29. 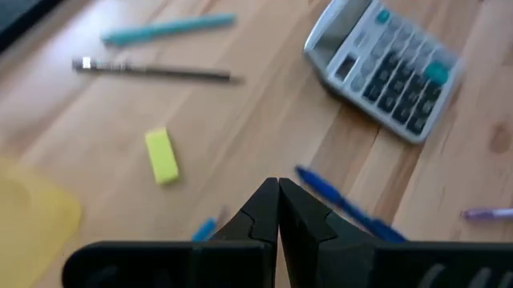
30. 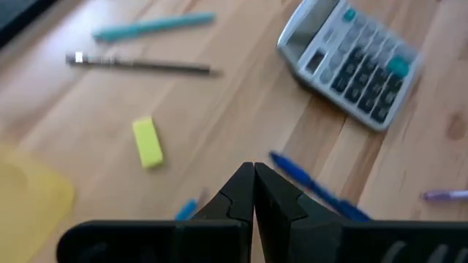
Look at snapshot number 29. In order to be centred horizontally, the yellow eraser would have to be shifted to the right.
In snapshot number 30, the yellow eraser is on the left.
